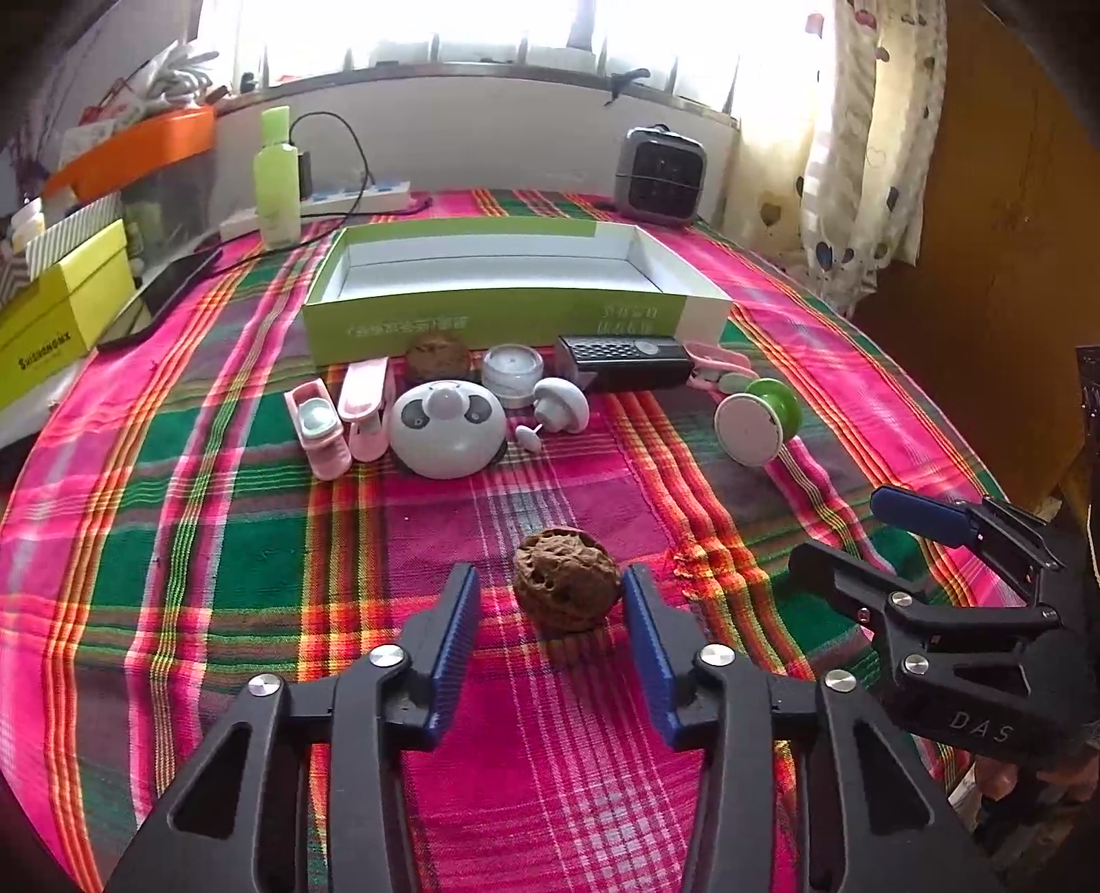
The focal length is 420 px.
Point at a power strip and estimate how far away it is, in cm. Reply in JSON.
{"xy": [344, 203], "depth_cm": 38.9}
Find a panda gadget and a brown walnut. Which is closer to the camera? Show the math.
Panda gadget: pixel (447, 426), depth: about 15.1 cm
Brown walnut: pixel (566, 579), depth: about 11.0 cm
Compare the depths: 11.0 < 15.1
Answer: brown walnut
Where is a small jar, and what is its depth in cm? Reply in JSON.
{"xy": [513, 371], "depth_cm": 17.8}
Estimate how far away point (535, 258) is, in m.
0.317
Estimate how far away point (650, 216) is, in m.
0.477
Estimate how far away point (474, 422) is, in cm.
15.5
